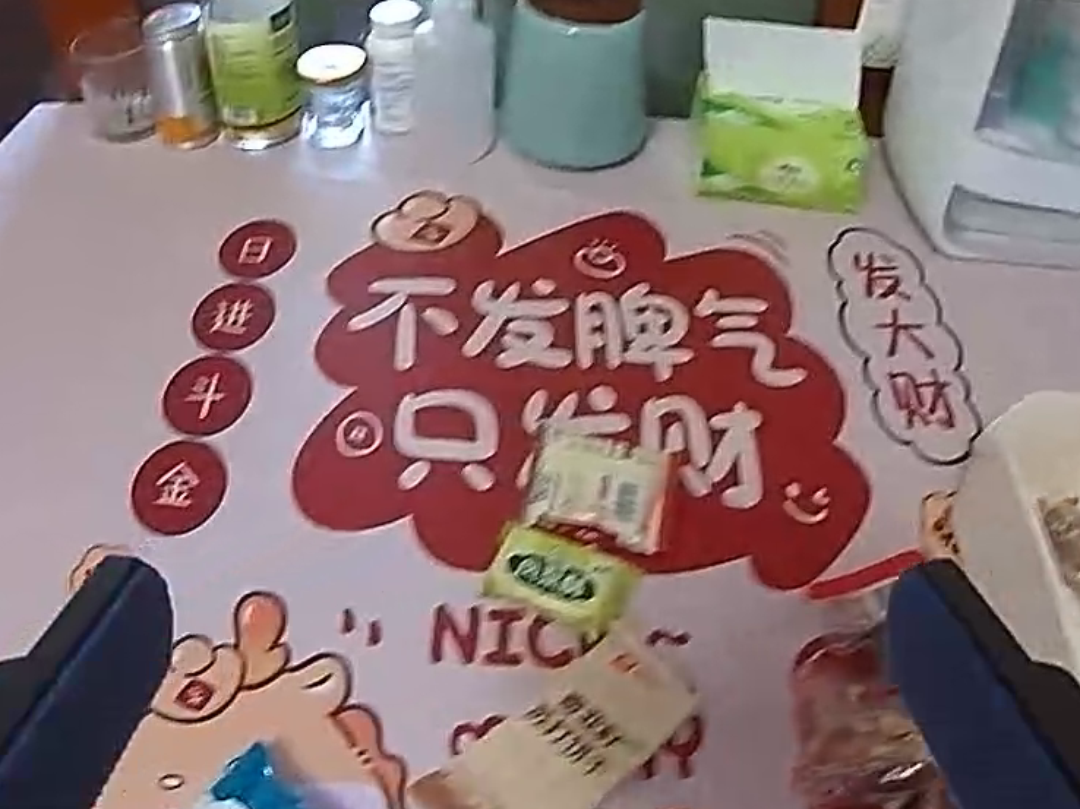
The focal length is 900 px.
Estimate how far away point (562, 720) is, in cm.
37.5
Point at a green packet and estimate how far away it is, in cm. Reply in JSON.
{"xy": [558, 575], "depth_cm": 42.5}
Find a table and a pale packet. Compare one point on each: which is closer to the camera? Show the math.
Table: pixel (13, 324), depth ~ 55.5 cm
Pale packet: pixel (602, 492), depth ~ 46.4 cm
Compare the depths: 46.4 < 55.5
Closer to the camera: pale packet
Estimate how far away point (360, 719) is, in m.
0.383
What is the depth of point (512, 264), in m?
0.616
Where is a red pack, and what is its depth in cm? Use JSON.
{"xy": [848, 719], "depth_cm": 36.5}
